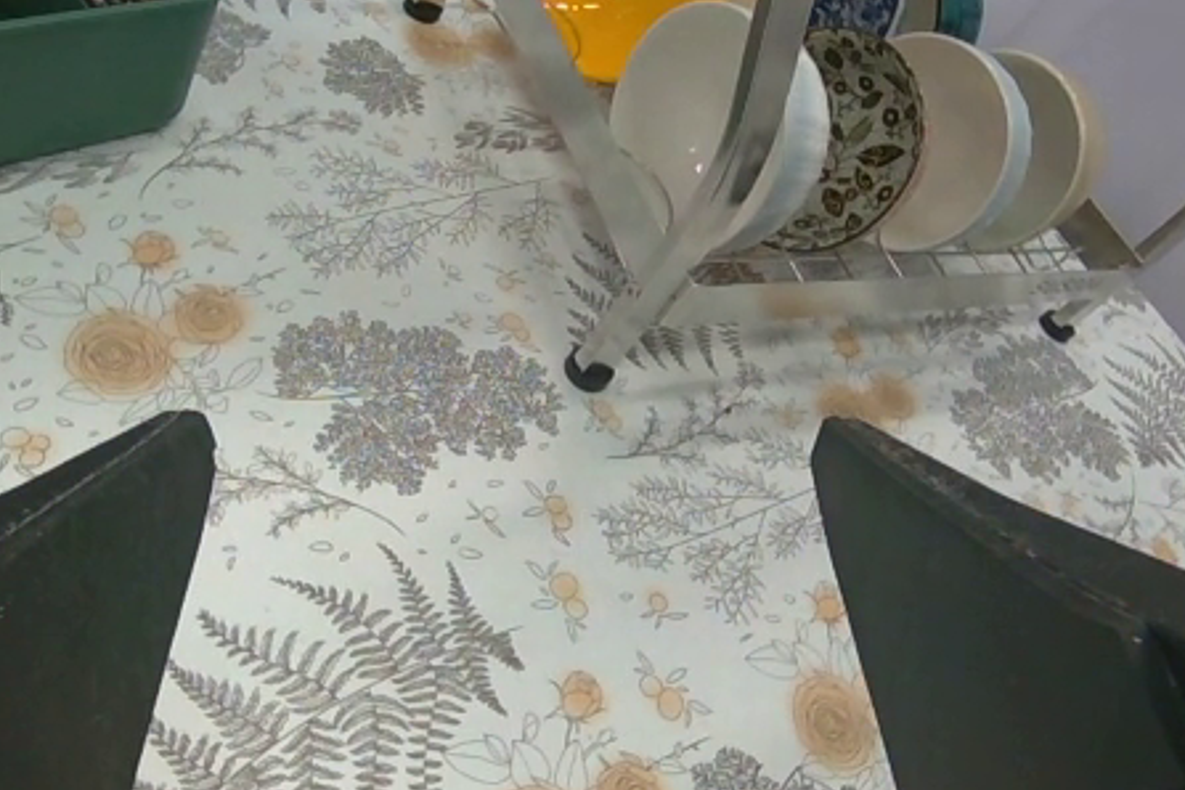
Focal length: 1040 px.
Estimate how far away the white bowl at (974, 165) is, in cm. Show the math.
Actual size ≈ 10.2 cm
Opposite edges: (950, 241), (964, 43)
Apparent size = sqrt((964 - 950)^2 + (241 - 43)^2) = 198 px
Depth = focal length * actual size / apparent size = 1040 * 10.2 / 198 = 53.6 cm
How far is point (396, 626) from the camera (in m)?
0.380
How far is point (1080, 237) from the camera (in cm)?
66.9
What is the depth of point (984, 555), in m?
0.096
